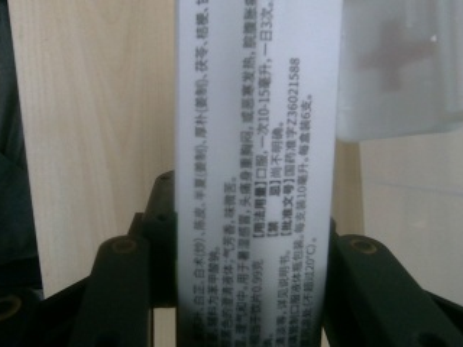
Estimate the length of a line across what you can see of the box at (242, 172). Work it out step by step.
True size ≈ 3.2 cm
Edge pixels: (175, 172), (331, 174)
Size in pixels = sqrt((331 - 175)^2 + (174 - 172)^2) = 156 px
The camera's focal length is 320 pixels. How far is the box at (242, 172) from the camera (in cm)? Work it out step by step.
Distance from the camera = focal length * true size / size in pixels = 320 * 3.2 / 156 = 6.6 cm
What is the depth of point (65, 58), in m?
0.20
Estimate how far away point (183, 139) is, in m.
0.06
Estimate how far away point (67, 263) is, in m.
0.21
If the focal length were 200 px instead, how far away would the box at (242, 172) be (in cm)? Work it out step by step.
Distance from the camera = focal length * true size / size in pixels = 200 * 3.2 / 156 = 4.1 cm
